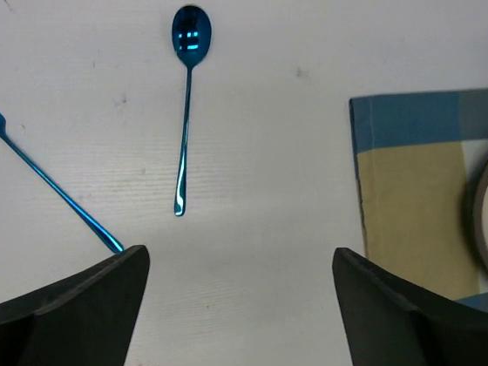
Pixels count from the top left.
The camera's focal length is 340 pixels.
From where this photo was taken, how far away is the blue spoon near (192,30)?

331 mm

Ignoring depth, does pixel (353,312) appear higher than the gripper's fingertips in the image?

no

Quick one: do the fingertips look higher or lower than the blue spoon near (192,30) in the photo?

lower

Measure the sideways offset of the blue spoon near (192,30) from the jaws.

56 mm to the left

